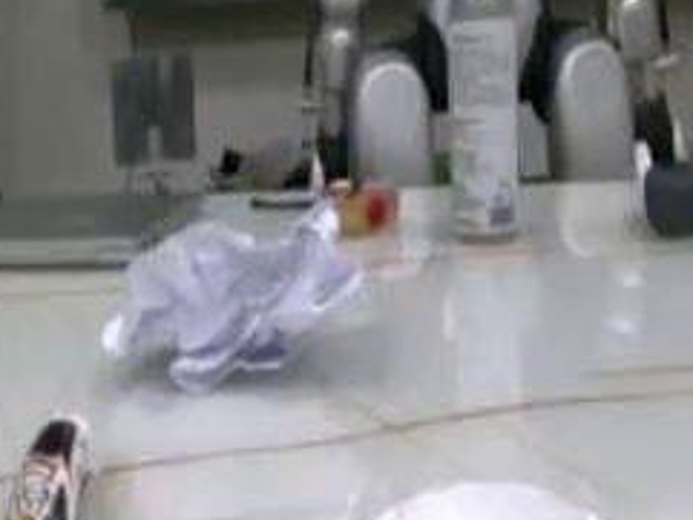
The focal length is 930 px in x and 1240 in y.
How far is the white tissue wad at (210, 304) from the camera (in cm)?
54.7
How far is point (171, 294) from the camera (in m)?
0.559
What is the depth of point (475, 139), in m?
0.746
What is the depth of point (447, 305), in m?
0.638
